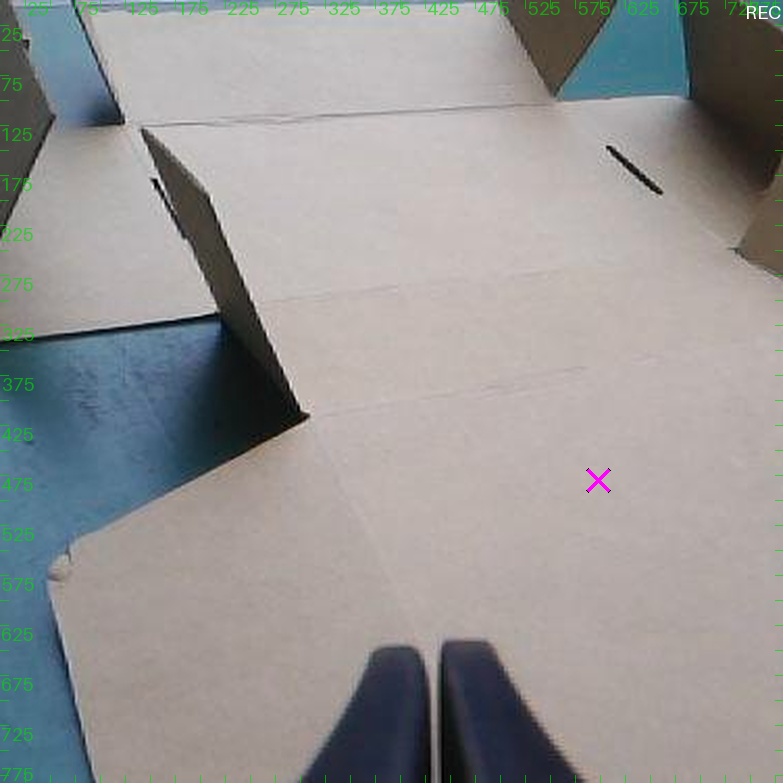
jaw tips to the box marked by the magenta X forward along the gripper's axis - 27.3 cm
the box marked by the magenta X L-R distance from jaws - right: 7.0 cm
